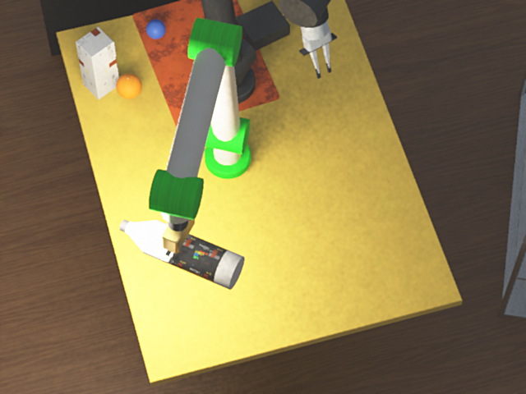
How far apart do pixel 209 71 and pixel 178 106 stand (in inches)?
30.35

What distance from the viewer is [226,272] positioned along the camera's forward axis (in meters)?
3.51

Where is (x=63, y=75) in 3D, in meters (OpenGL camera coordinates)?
(-0.668, 0.409, -4.962)

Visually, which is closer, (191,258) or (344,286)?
(191,258)

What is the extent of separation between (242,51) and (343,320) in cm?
80.6

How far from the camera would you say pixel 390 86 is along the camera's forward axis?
4949 millimetres

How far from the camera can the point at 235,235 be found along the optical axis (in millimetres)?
3974

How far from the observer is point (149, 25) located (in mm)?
4248

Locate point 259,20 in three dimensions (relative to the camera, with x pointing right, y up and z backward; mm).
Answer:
(-11, 507, -4259)

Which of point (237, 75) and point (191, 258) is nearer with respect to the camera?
point (191, 258)

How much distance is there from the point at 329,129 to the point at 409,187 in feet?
0.94

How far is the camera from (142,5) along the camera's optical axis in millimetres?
4898

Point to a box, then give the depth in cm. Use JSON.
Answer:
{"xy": [263, 25], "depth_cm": 425.1}

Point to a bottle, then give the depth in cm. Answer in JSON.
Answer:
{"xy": [189, 254], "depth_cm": 353.4}

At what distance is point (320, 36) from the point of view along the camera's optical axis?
3.79 m

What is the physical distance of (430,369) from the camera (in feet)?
14.60

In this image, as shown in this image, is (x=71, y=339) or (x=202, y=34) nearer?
(x=202, y=34)

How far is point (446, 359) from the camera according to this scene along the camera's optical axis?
4466 mm

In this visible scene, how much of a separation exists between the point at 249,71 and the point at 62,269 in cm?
92.5
